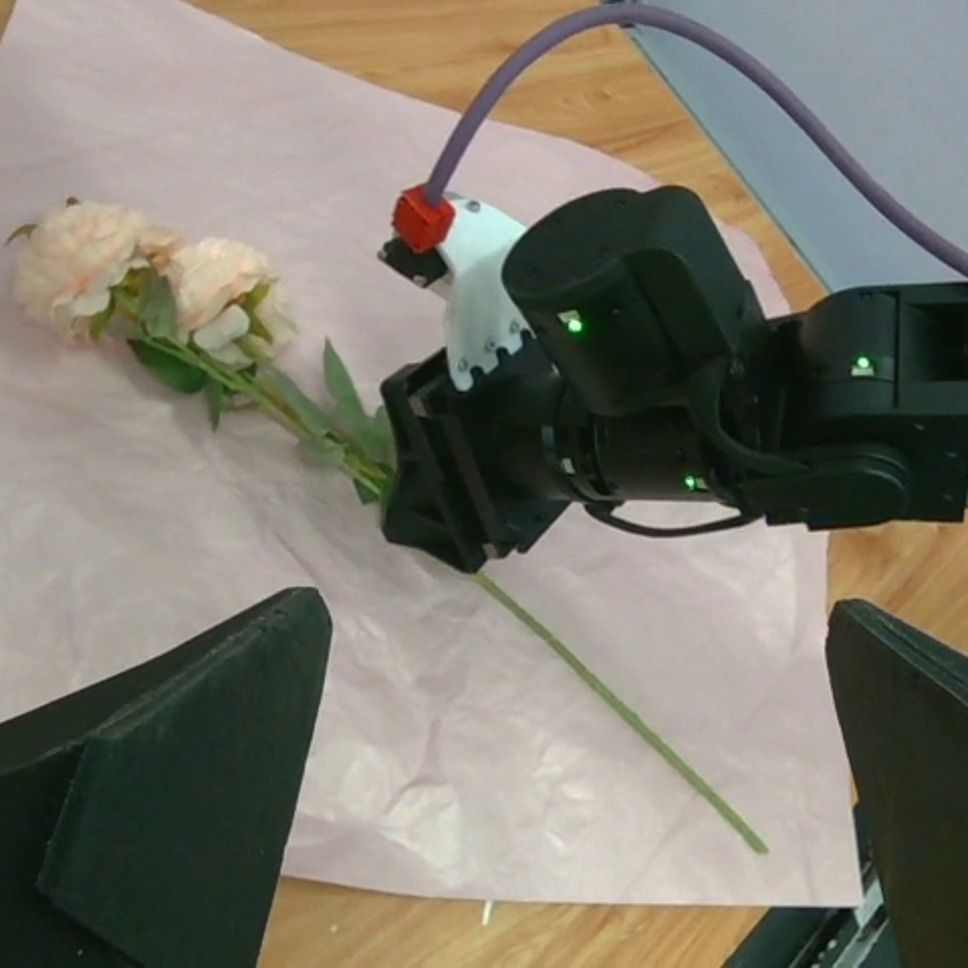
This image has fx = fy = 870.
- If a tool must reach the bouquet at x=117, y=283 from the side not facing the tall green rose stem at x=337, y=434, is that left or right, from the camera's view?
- Left
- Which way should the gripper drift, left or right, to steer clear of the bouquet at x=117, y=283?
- Right
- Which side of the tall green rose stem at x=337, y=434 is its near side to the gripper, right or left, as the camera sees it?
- Right
